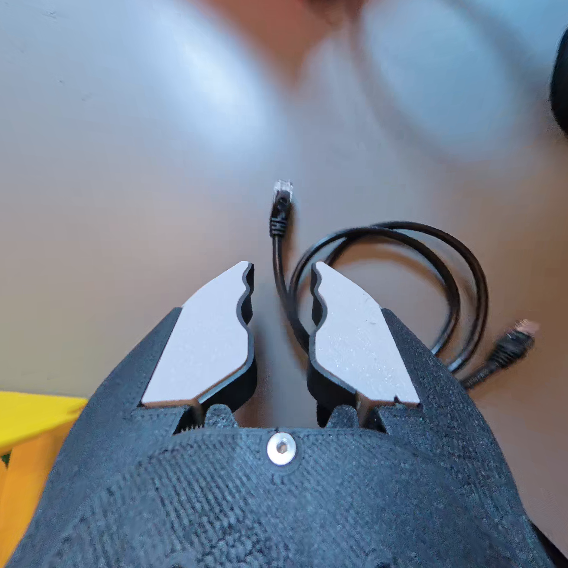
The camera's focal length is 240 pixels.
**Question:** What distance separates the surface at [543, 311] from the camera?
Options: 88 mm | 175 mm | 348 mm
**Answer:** 175 mm

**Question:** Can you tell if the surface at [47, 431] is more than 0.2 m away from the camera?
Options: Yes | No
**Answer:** No

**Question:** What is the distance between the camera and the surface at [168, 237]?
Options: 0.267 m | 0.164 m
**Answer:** 0.164 m

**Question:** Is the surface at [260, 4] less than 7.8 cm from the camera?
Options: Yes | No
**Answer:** No

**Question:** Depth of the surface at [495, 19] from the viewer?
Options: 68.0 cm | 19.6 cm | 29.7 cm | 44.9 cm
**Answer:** 19.6 cm

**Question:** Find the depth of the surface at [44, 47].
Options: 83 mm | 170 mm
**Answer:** 170 mm

